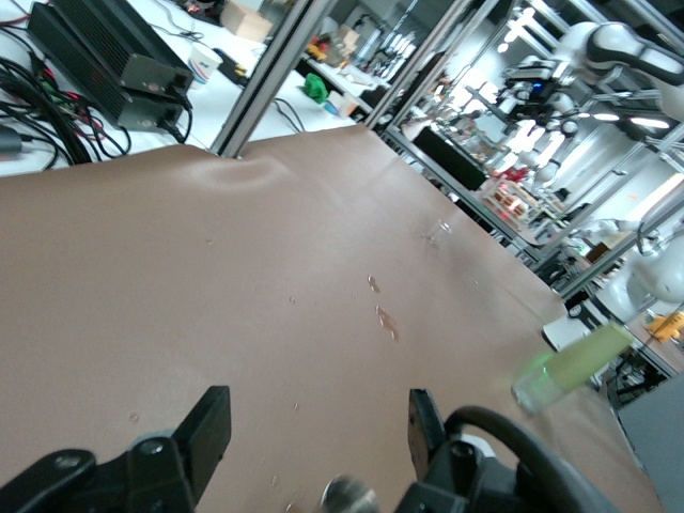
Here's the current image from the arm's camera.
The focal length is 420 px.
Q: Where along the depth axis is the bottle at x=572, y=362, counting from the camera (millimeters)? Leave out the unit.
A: 770
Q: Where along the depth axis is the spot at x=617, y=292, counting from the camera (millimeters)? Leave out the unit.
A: 1155
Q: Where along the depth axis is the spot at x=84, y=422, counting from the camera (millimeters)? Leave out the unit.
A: 324
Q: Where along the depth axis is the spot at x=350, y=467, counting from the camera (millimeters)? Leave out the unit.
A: 454
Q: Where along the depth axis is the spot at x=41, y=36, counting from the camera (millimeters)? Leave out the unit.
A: 666
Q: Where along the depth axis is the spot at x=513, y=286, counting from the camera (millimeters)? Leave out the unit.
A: 1463
